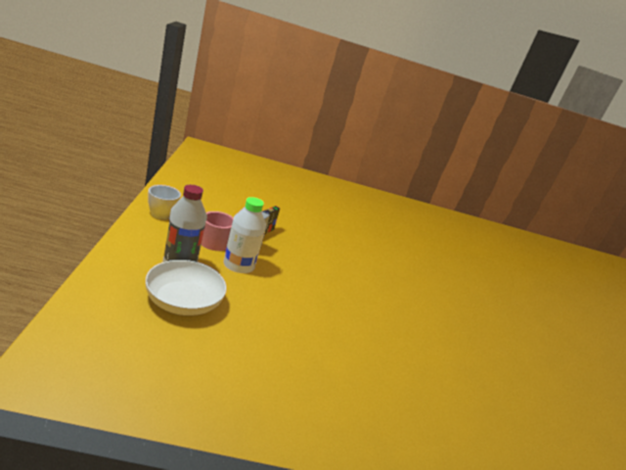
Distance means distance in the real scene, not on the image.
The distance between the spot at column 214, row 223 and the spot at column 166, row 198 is 11.8 cm.
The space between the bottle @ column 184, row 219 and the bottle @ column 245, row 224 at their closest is 5.0 cm.
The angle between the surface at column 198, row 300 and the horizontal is 0 degrees.
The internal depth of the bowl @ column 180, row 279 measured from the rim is 2.7 cm.
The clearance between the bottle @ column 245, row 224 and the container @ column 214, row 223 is 1.8 cm.
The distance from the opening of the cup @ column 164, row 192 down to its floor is 4.4 cm.
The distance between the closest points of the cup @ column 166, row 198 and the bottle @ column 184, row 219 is 10.8 cm.
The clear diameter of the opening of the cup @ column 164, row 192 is 5.4 cm.
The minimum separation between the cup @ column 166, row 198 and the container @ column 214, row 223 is 6.6 cm.
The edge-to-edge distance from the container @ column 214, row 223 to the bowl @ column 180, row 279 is 9.8 cm.
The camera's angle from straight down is 63 degrees.
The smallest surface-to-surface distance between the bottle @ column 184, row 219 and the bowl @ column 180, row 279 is 0.7 cm.
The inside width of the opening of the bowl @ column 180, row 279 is 11.6 cm.
